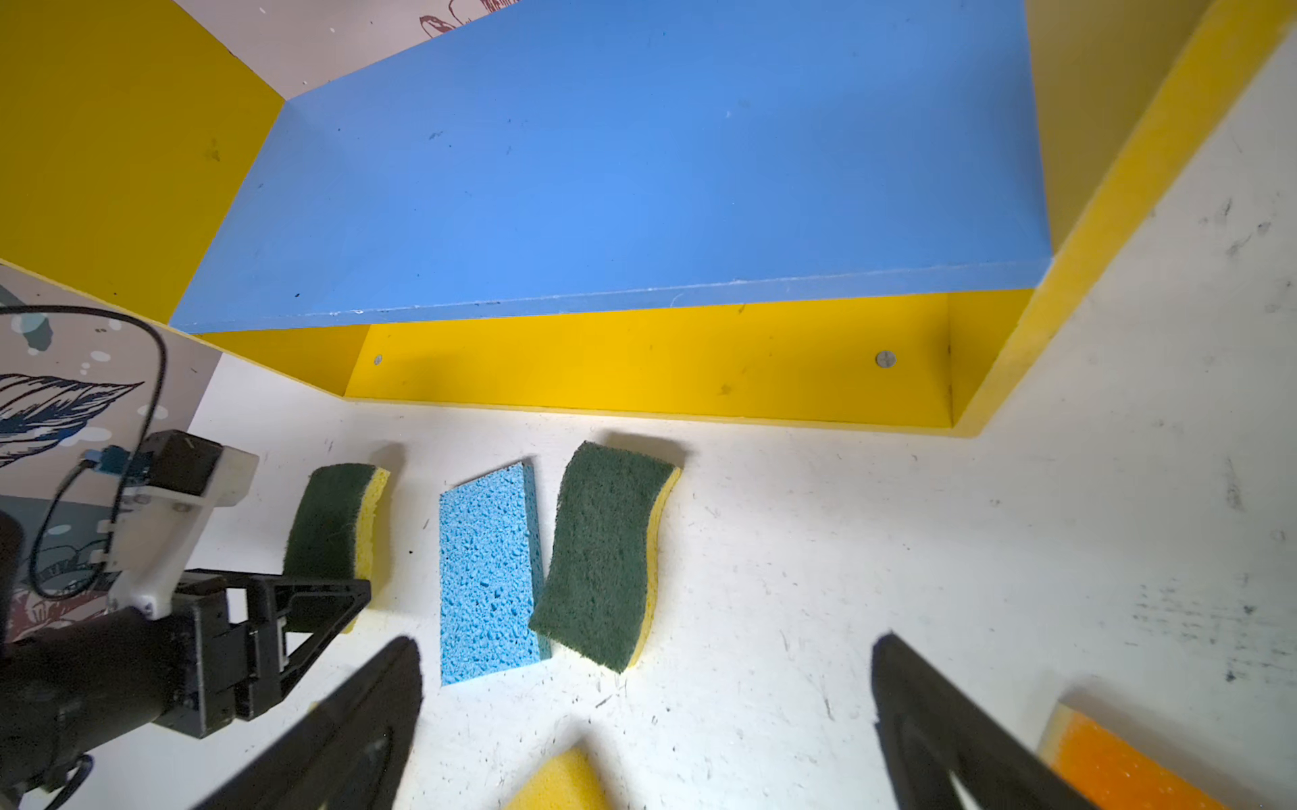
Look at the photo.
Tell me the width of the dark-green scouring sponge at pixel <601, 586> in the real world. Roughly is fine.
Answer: Approx. 7 centimeters
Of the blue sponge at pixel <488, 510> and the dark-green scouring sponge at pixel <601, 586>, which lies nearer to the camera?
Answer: The dark-green scouring sponge
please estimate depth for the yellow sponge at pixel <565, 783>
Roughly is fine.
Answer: Approx. 23 centimeters
